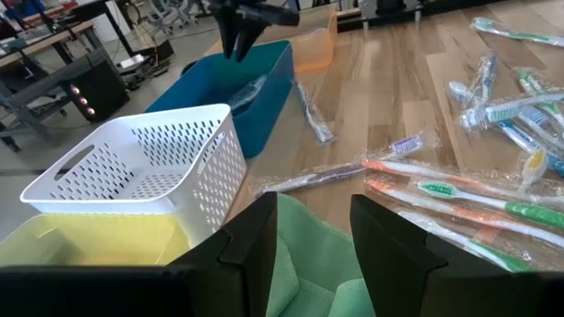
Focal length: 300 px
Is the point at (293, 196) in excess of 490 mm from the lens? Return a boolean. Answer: false
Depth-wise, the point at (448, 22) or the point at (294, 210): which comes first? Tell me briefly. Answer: Should be the point at (294, 210).
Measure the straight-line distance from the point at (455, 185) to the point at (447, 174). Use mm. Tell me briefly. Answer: Somewhere around 14 mm.
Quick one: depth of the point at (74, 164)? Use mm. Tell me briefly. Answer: Roughly 347 mm.
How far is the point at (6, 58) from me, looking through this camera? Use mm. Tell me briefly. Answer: 2640 mm or so.
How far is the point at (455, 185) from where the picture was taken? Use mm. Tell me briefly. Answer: 256 mm, roughly.
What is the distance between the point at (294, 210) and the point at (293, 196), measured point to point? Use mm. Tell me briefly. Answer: Roughly 30 mm in a straight line.
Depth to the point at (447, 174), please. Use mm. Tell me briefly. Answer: Depth: 266 mm.
